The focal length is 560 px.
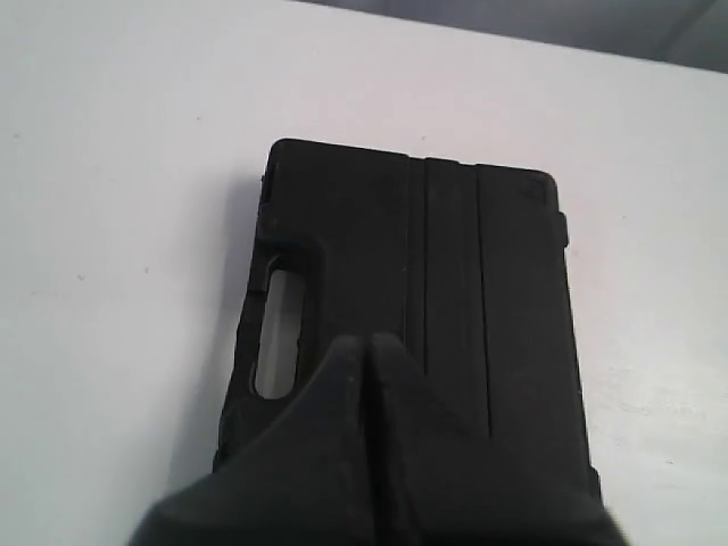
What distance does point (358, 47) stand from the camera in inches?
21.09

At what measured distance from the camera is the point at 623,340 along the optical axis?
0.437 metres

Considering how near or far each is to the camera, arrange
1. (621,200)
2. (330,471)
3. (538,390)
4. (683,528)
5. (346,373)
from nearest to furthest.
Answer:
(330,471) → (346,373) → (538,390) → (683,528) → (621,200)

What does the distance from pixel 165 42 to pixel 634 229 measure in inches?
17.43

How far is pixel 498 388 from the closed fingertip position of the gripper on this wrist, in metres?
0.245

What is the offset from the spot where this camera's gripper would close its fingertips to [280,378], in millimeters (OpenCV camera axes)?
(-58, 58, 265)

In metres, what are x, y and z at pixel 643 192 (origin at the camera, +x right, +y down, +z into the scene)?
(0.251, -0.049, 0.505)

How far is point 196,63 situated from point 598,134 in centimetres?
37.4

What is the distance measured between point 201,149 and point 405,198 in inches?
7.07

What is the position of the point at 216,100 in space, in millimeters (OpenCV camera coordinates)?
(-125, -127, 484)

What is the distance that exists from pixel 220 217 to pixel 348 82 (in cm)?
18.0

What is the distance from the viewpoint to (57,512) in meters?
0.334

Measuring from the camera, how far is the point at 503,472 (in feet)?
0.219

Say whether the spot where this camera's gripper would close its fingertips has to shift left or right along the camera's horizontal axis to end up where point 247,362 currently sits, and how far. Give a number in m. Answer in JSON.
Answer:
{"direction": "left", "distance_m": 0.073}

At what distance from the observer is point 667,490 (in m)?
0.391

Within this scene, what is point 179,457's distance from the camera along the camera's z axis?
1.168 feet

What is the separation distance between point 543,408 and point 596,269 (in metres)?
0.167

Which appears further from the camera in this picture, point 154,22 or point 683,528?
point 154,22

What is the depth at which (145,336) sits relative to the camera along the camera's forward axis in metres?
0.387

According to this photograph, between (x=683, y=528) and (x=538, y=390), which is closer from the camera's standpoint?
(x=538, y=390)

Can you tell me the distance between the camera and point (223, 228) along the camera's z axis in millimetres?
432

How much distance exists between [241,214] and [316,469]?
387mm

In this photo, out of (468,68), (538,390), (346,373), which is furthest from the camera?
(468,68)

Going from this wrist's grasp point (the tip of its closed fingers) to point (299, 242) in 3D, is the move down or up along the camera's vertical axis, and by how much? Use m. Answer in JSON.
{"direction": "up", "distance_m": 0.035}

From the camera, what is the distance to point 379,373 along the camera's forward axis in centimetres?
9.9

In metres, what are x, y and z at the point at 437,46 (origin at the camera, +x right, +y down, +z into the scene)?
(0.074, -0.198, 0.551)

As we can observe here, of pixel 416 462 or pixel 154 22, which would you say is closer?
pixel 416 462
